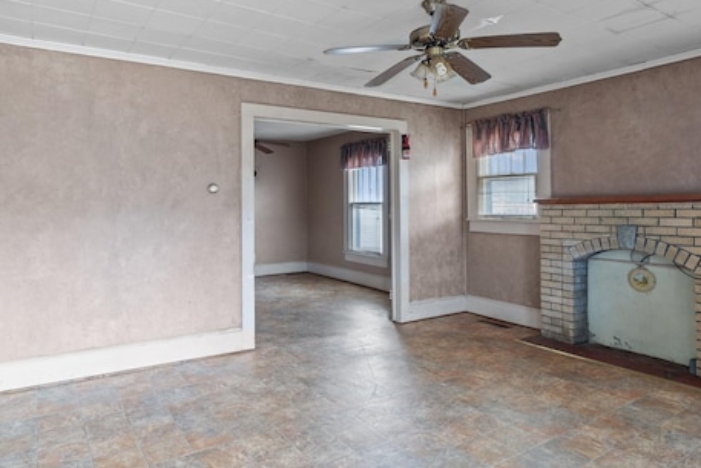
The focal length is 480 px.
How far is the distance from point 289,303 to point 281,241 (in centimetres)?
298

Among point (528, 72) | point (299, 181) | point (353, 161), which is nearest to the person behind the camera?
point (528, 72)

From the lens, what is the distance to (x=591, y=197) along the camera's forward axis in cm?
484

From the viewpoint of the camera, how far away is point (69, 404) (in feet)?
10.4

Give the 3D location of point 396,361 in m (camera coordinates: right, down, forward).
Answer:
(0.39, 1.12, 4.23)

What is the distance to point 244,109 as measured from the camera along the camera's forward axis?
4425mm

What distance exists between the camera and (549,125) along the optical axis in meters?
5.25

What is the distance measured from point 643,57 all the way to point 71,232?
4953 millimetres

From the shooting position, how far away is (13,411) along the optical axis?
302 cm

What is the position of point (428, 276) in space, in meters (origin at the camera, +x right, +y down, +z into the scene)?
(0.93, 0.53, 5.89)

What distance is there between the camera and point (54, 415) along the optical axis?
2.99m

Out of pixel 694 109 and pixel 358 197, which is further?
pixel 358 197

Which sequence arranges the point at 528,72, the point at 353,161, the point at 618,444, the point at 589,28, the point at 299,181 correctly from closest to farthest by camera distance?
1. the point at 618,444
2. the point at 589,28
3. the point at 528,72
4. the point at 353,161
5. the point at 299,181

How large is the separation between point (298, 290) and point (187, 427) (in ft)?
15.9

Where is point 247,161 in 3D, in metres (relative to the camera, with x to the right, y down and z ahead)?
(-0.97, -0.67, 4.43)

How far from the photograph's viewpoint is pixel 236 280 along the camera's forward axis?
14.6 ft

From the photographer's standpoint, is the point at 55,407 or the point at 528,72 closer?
the point at 55,407

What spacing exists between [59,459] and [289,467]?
1253mm

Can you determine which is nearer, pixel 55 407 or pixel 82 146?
pixel 55 407

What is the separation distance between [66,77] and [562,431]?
427 cm

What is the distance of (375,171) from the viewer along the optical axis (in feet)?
26.7

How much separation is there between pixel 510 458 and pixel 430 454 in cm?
42

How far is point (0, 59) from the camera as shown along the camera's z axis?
3.37 meters
